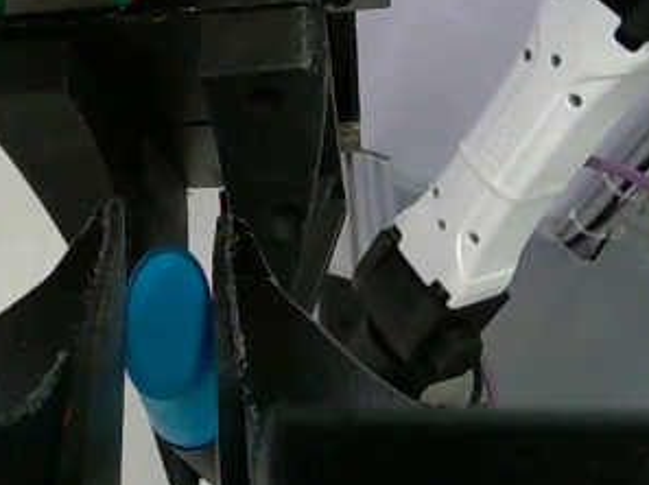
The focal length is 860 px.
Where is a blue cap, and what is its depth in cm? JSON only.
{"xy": [167, 304], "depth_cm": 13.8}
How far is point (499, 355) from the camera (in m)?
0.705
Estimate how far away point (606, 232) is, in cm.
84.7
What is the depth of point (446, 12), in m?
0.756
